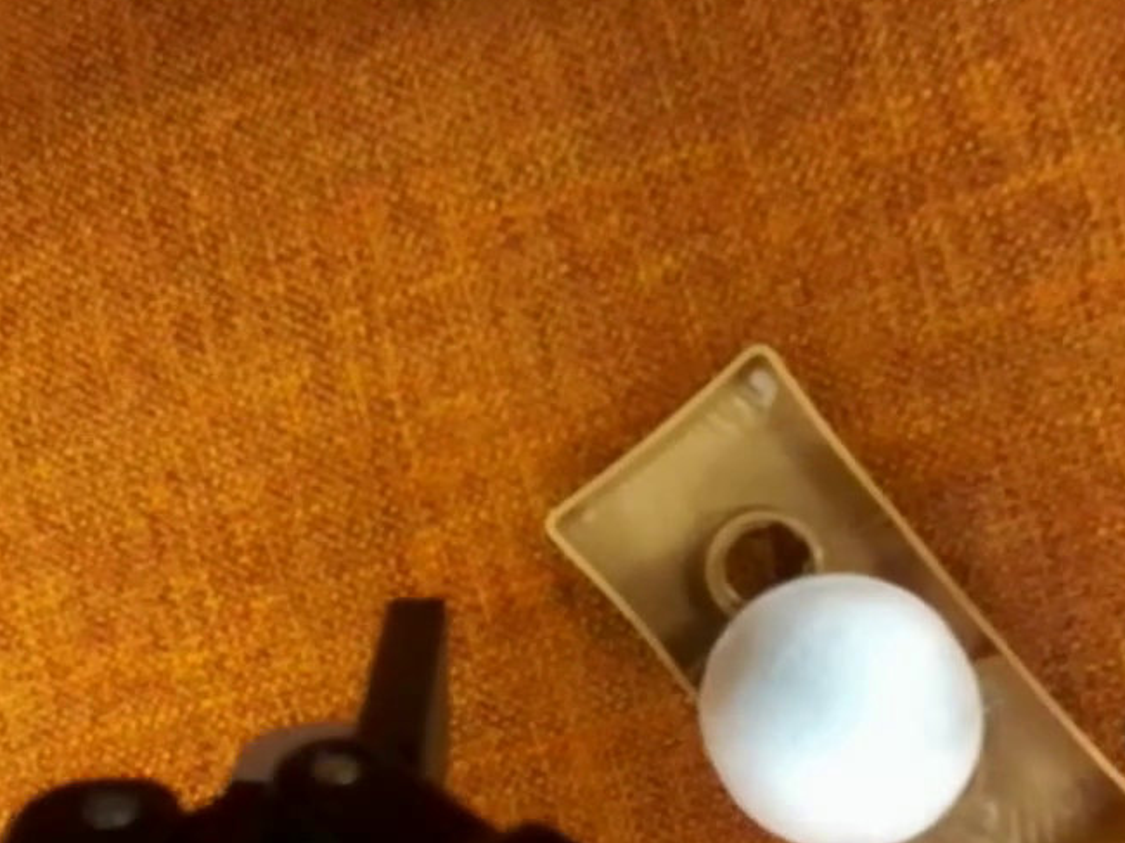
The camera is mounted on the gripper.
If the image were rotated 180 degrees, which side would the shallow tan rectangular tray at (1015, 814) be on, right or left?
left
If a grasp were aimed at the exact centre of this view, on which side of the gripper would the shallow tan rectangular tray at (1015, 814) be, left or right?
right
